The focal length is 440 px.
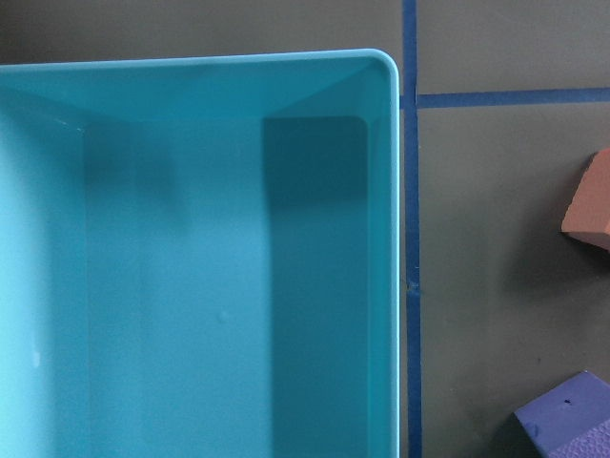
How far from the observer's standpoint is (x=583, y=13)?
0.308 metres

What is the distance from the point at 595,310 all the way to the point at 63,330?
391 millimetres

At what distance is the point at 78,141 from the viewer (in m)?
0.346

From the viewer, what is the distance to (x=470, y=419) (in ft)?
1.073

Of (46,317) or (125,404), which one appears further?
(125,404)

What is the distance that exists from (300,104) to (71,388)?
27.8cm

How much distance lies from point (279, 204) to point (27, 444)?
0.246 m

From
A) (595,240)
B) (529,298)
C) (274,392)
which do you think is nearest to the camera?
(595,240)

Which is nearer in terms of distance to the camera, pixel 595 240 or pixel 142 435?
pixel 595 240

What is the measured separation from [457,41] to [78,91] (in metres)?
0.260

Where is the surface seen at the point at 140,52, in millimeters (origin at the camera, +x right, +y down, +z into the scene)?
(-127, -137, 341)

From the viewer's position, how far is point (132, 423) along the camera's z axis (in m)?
0.354

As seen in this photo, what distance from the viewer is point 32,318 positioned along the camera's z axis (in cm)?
31.2

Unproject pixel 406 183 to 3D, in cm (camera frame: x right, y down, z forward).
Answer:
(7.4, -3.5, 32.6)

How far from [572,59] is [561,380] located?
228 mm

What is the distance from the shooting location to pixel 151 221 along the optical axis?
0.346 meters

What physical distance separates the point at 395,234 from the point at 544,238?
155 millimetres

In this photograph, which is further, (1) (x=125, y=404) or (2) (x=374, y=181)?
(1) (x=125, y=404)

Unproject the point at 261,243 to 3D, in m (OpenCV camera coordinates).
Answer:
(-0.033, 0.009, 0.338)

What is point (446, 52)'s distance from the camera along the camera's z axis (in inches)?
12.58

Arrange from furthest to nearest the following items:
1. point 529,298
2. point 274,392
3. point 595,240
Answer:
point 274,392 → point 529,298 → point 595,240

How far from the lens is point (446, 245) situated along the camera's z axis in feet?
1.065

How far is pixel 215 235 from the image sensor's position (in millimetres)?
341
